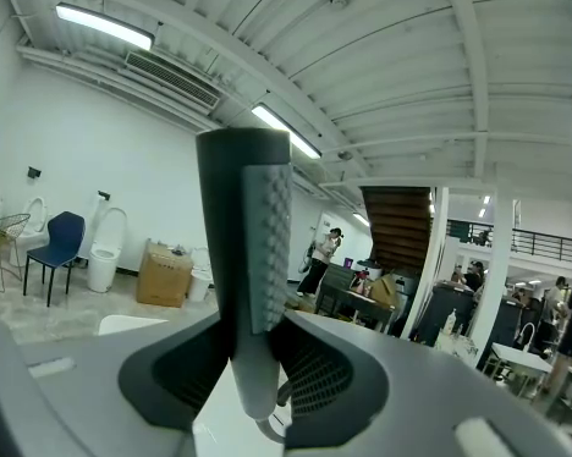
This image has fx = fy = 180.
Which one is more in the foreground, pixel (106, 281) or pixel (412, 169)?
pixel (106, 281)
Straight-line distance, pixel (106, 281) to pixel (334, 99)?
roughly 3.41 m
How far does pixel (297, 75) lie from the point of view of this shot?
roughly 1.60 m
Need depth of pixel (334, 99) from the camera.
roughly 1.86 m
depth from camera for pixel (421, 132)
roughly 1.87 m
